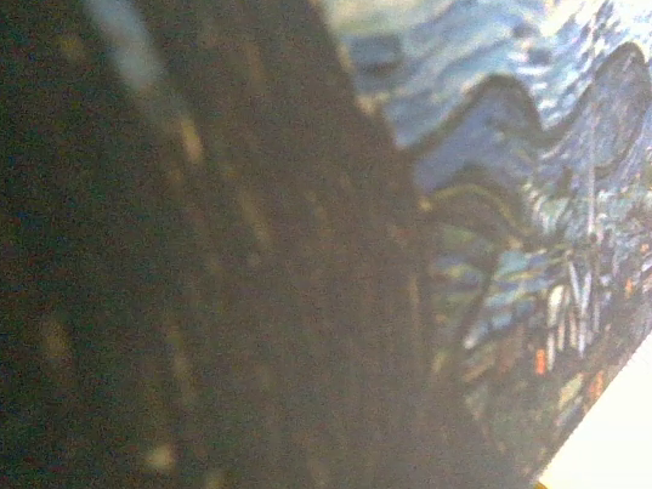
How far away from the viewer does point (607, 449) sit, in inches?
22.3 in
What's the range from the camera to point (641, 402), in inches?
22.1 in
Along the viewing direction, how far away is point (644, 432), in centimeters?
55.5 cm
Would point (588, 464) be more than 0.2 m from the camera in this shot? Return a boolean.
true
